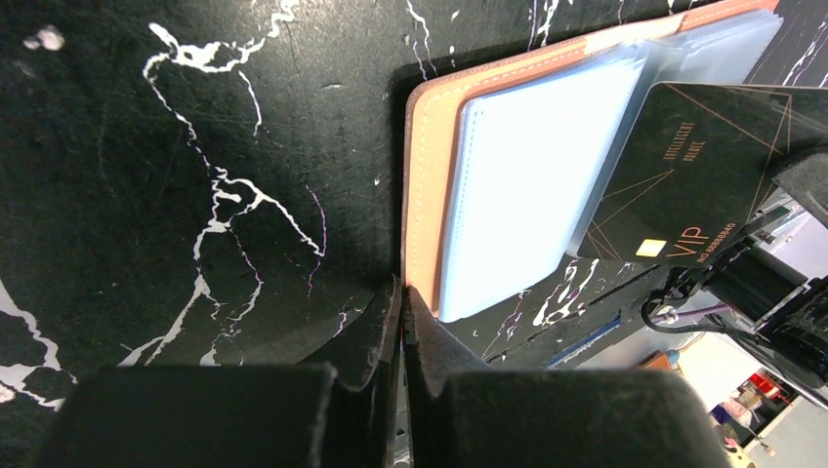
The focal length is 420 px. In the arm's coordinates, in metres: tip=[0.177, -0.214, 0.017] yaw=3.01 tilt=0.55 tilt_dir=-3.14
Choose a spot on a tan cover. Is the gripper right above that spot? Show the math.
Tan cover: at (438, 97)
Where the gripper would land: (396, 284)
Error right in the picture ≈ 0.008 m
Error up in the picture ≈ 0.073 m
Picture right, in the arm's axes = (cos(yaw), sin(yaw)) = (cos(3.01), sin(3.01)) = (-0.991, 0.131)
Picture up, in the arm's axes = (-sin(yaw), cos(yaw)) = (-0.131, -0.991)
Move = error right · picture right + error up · picture up = 0.008 · (-0.991, 0.131) + 0.073 · (-0.131, -0.991) = (-0.017, -0.071) m
Goal = tip + move = (0.177, -0.214) + (-0.017, -0.071) = (0.160, -0.285) m
Distance to move = √((-0.017)² + (-0.071)²) = 0.073 m
Lined up (within 0.02 m)? 0.073 ≥ 0.02, so no
